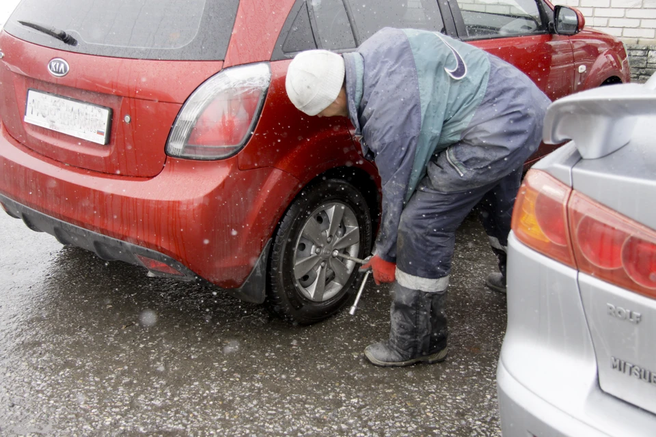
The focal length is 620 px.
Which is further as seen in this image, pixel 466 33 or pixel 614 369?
pixel 466 33

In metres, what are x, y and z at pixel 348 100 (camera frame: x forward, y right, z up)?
(2.20, 0.07, 0.42)

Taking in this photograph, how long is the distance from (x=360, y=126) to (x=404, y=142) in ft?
0.68

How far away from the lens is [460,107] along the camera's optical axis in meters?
2.22

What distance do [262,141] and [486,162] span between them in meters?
0.82

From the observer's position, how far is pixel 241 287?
2.53 m

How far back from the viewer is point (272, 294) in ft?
8.80

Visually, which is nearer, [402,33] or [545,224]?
[545,224]

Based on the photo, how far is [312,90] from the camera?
84.0 inches

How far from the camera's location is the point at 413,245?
2404 millimetres

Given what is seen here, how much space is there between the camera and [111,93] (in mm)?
2322

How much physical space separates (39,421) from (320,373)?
107cm

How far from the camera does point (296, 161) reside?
2.46 metres

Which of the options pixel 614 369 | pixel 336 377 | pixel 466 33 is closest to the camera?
pixel 614 369

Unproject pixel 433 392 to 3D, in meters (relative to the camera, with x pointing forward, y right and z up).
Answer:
(2.47, 0.42, -0.69)

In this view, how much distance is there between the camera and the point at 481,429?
225 centimetres

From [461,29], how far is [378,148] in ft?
4.66

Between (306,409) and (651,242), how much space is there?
4.88 feet

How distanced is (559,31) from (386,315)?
2.10m

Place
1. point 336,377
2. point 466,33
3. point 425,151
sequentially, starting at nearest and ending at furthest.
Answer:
point 425,151 → point 336,377 → point 466,33

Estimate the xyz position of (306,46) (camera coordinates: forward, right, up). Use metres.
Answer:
(2.48, -0.09, 0.69)

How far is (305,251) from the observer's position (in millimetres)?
2771

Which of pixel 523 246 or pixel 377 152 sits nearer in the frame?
pixel 523 246
